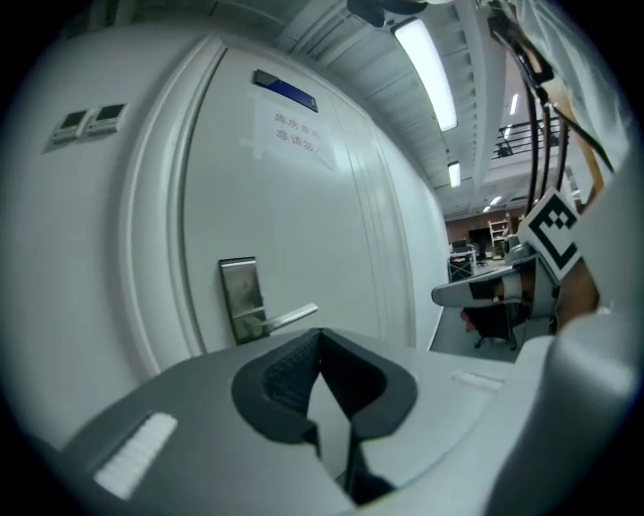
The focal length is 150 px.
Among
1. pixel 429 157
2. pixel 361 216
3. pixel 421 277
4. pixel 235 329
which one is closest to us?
pixel 235 329

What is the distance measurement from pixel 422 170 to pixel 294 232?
10.005 ft

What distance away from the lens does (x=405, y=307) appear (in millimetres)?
759

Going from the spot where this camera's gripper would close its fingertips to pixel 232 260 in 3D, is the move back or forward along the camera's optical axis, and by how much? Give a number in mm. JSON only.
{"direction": "forward", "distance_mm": 149}

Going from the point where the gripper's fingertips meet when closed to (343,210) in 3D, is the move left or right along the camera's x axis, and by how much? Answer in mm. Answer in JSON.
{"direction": "right", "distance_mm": 68}

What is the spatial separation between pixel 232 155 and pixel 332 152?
373 mm

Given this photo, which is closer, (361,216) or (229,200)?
(229,200)

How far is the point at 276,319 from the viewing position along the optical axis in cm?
24.9

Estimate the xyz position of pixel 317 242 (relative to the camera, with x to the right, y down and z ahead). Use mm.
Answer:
(-10, -41, 404)

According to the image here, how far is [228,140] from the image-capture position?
0.265 m

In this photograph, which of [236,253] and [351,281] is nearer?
[236,253]

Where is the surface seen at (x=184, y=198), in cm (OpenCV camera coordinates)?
(-24.7, -10.8, 21.0)

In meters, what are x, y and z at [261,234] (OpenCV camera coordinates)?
(-0.126, -0.049, 0.305)

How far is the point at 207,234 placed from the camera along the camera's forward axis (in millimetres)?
236

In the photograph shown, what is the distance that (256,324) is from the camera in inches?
10.39

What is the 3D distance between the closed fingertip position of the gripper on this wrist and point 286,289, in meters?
0.234

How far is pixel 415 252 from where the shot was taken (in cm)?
98.9

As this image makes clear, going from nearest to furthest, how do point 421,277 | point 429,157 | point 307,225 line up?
point 307,225
point 421,277
point 429,157

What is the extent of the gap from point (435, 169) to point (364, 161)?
283.5cm

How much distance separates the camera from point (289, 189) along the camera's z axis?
1.189ft

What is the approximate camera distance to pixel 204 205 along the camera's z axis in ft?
0.770

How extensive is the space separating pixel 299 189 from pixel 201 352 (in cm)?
42.0

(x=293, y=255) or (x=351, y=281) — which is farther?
(x=351, y=281)

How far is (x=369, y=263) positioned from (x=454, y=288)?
417 millimetres

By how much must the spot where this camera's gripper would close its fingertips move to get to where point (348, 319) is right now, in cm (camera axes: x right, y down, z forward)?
(7.7, 13.9, 33.6)

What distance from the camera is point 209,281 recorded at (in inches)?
9.08

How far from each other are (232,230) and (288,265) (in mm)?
139
